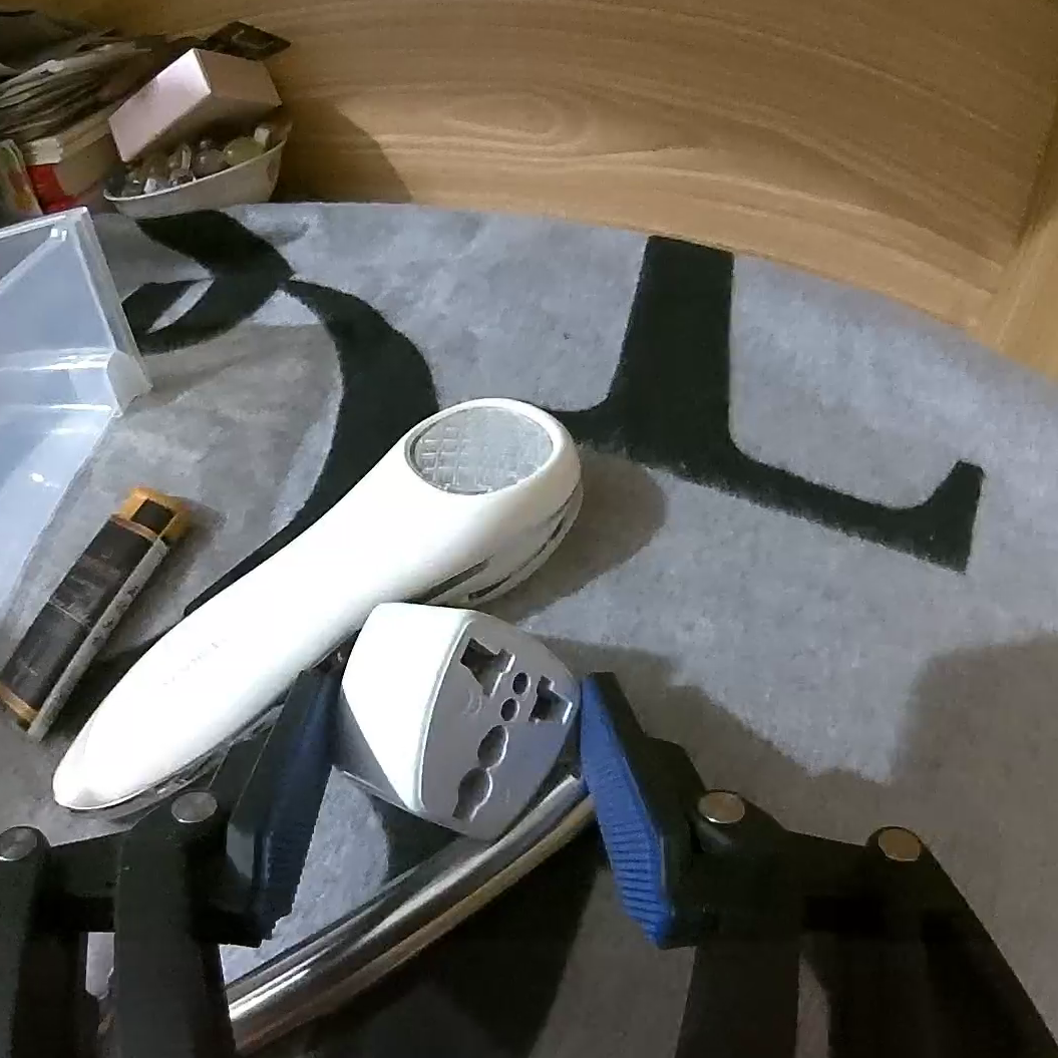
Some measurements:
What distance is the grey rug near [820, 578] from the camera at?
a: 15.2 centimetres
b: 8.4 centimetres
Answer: a
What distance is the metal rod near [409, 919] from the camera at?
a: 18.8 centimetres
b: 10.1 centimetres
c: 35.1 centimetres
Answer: b
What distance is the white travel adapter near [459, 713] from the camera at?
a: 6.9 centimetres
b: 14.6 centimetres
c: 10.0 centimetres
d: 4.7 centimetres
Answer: c
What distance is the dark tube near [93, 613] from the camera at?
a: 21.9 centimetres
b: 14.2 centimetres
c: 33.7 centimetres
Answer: b
